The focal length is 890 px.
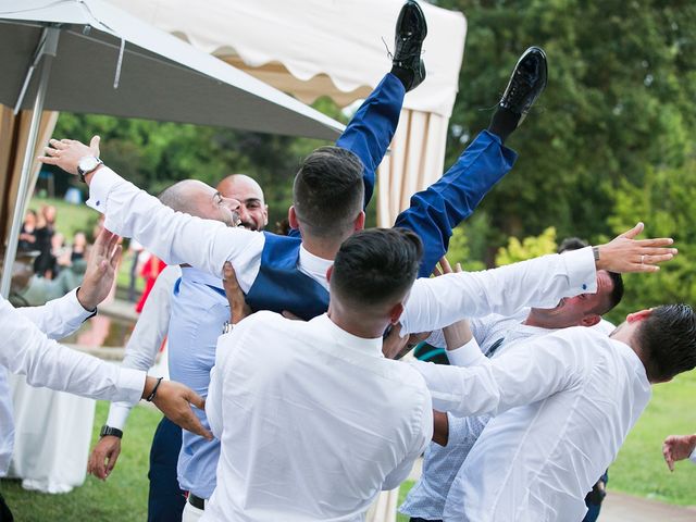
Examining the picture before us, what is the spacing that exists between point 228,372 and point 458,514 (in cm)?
101

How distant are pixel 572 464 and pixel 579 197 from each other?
2583 cm

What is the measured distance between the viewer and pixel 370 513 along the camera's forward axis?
5590 mm

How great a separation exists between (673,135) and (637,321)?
24.8 m

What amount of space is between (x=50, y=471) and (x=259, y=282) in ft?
14.1

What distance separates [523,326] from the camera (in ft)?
10.4

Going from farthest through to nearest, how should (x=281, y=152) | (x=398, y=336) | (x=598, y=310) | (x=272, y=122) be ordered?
(x=281, y=152)
(x=272, y=122)
(x=598, y=310)
(x=398, y=336)

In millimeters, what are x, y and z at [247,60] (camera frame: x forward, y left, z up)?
(5469, 617, 1231)

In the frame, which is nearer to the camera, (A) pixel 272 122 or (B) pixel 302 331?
(B) pixel 302 331

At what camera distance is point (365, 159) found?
107 inches

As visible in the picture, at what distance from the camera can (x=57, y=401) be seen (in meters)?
6.13

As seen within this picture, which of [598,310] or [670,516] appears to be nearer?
[598,310]

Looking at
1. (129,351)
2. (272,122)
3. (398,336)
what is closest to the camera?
(398,336)

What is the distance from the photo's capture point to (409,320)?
7.70ft

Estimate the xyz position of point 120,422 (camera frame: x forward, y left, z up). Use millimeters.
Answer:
(3521, 900, -638)

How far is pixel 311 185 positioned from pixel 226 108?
9.41 feet

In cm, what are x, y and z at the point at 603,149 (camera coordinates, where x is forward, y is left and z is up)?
(2427, -694, 303)

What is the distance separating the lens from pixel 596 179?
84.4 feet

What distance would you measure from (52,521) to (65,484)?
0.77m

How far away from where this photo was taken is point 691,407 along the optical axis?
1233 centimetres

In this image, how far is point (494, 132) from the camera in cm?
275

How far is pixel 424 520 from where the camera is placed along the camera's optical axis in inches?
120
